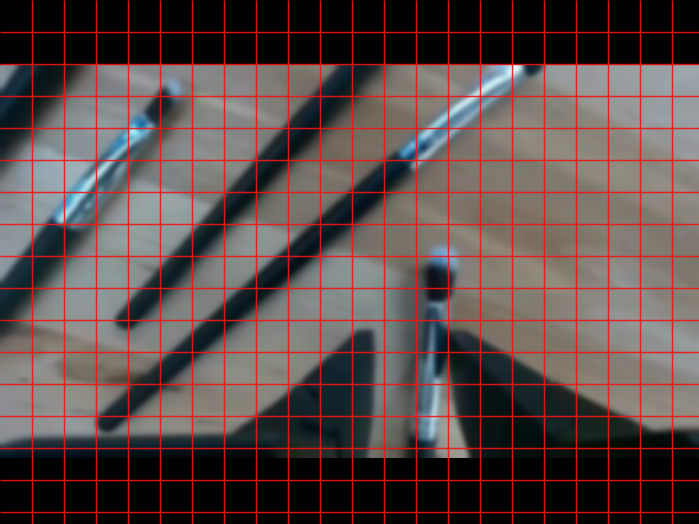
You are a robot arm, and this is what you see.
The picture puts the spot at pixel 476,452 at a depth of eight centimetres.
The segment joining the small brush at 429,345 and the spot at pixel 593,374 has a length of five centimetres.
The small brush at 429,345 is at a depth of ten centimetres.
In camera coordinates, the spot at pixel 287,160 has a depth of nine centimetres.
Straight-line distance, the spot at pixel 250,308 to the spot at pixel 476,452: six centimetres.
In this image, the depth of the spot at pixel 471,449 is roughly nine centimetres.
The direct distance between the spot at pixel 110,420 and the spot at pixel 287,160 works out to eight centimetres.
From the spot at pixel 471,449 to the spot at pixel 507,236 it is five centimetres.
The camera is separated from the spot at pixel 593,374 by eleven centimetres.
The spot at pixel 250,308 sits ten centimetres from the camera.
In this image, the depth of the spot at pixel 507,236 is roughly ten centimetres.
